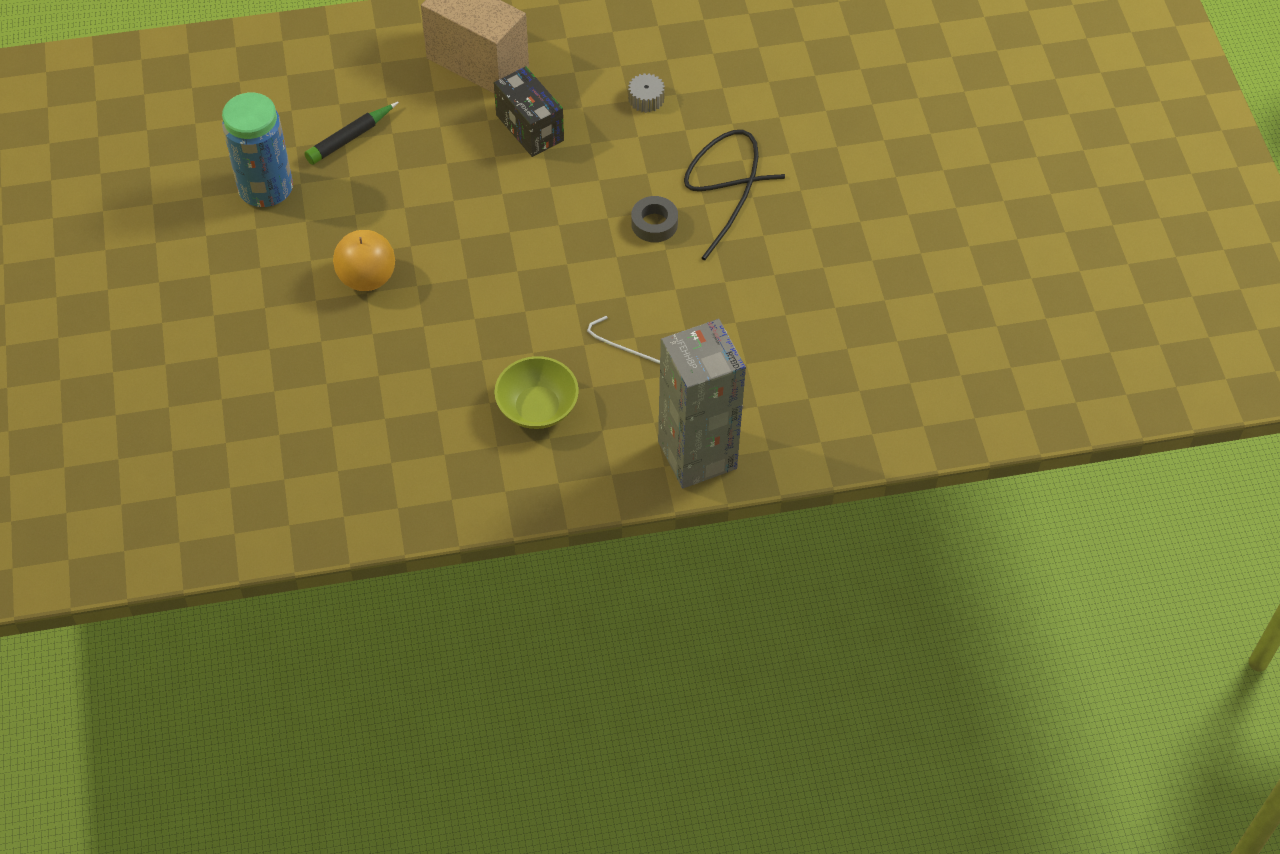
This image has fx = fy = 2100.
the box at (476, 38) camera range = 2.58 meters.
deeper of the bowl at (536, 392) and the surface at (325, 647) = The surface at (325, 647).
further back: the surface at (29, 667) or the surface at (109, 517) = The surface at (29, 667).
distance from camera to the marker at (346, 134) = 2.59 meters.
the surface at (718, 404) depth (from camera) = 2.22 meters.
the surface at (549, 362) camera distance = 2.39 meters.
the bowl at (536, 392) ↔ the box at (476, 38) distance = 0.48 meters.
depth at the surface at (468, 23) = 2.58 meters.
